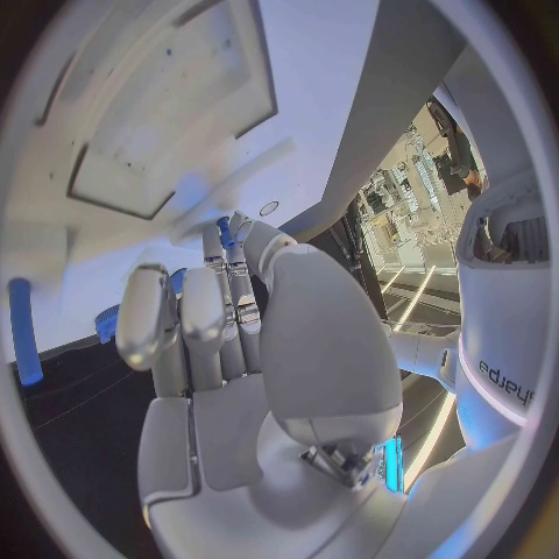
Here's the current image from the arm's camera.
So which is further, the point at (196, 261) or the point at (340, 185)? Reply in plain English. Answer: My answer is the point at (340, 185).
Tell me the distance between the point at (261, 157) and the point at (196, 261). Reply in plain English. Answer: About 12.3cm.
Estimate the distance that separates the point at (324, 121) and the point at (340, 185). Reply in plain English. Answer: It's about 16.2cm.
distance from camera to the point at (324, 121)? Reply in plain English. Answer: Roughly 8.4cm.
